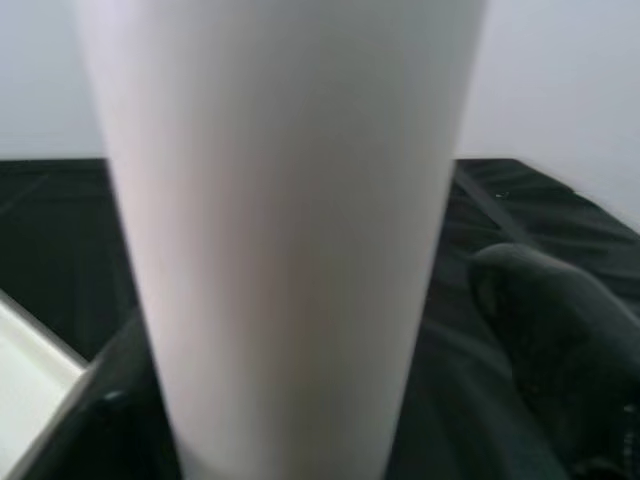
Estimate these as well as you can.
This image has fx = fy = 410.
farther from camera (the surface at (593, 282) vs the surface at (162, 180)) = the surface at (593, 282)
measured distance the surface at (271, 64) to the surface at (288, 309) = 3.1 centimetres
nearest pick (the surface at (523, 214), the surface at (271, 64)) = the surface at (271, 64)
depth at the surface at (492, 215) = 37.2 centimetres
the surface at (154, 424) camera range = 6.1 centimetres
